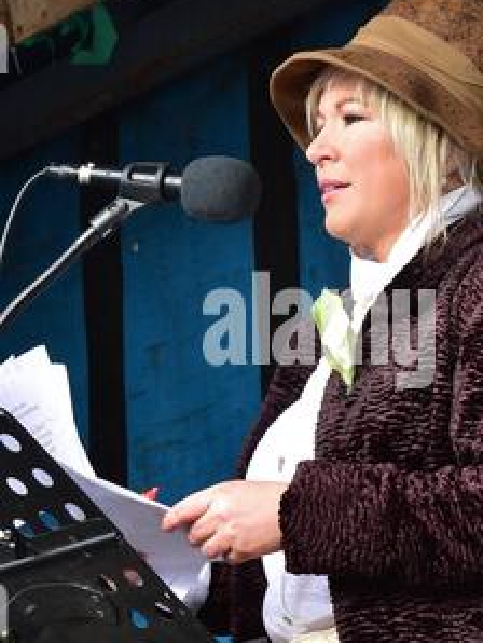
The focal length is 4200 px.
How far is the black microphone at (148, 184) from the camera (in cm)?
522.8
